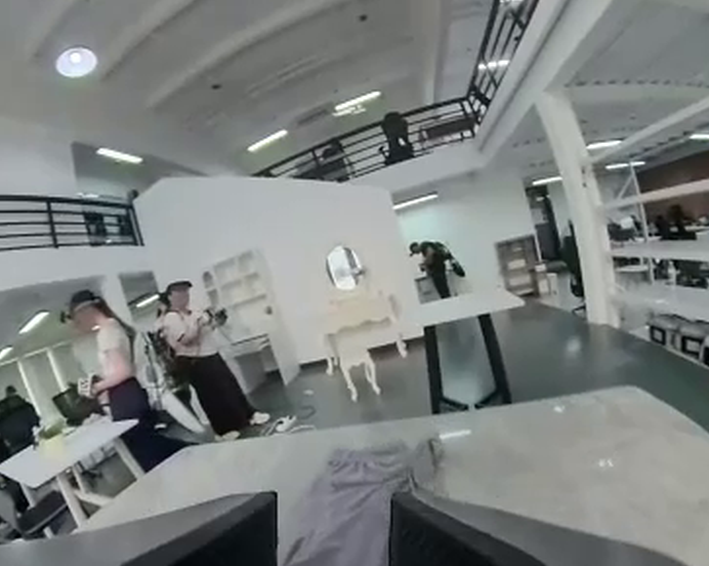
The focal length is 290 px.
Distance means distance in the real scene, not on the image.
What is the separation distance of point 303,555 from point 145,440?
1764 millimetres

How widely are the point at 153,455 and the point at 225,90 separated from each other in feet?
23.413

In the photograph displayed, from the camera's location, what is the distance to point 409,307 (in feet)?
12.178

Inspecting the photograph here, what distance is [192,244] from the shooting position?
4.171m

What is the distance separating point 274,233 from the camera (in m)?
3.997

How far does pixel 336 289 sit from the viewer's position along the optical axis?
392.1 centimetres

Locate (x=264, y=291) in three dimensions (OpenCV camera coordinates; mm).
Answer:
(-1235, 98, 3969)

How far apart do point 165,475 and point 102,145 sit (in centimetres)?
642.0

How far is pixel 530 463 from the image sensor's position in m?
0.336

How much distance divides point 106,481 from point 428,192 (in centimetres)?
671.7

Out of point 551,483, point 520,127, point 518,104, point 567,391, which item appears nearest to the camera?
point 551,483

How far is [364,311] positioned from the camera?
3.505 meters

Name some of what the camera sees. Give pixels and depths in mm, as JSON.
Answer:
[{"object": "pants", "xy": [350, 565], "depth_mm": 238}]

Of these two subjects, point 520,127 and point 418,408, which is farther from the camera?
point 520,127

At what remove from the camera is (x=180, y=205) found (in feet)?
13.682

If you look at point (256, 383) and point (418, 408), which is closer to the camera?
point (418, 408)

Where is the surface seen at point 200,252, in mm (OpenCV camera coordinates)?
(-2293, -526, 4155)

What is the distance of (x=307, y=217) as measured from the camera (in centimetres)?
394.3
